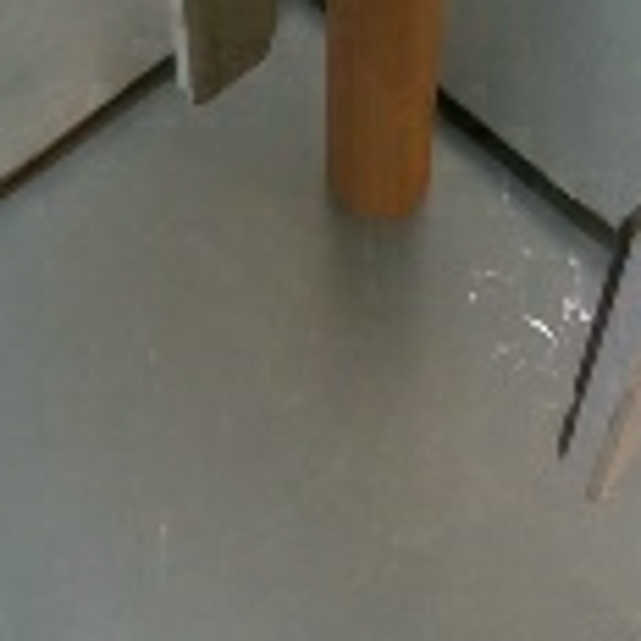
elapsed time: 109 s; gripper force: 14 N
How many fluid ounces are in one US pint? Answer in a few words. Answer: 16 fluid ounces
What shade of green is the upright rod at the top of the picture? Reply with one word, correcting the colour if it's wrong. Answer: Brown
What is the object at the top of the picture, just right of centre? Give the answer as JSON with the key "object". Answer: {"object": "brown cylindrical peg"}
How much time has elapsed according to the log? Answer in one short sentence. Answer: The elapsed time is 109 seconds.
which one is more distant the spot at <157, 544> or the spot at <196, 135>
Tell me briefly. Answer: The spot at <196, 135> is deeper.
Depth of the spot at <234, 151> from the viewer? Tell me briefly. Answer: That's 13.8 inches.
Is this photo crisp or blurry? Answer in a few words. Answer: Blurry and low in detail
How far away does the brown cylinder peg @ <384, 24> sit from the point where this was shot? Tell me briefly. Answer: The camera is 11.1 inches from the brown cylinder peg @ <384, 24>.
